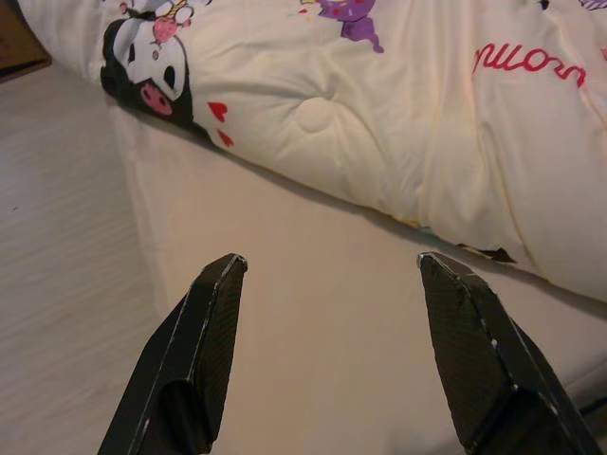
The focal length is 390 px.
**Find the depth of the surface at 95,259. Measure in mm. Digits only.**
917

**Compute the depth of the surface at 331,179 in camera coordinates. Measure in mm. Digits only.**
372

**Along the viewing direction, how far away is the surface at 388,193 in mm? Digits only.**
341

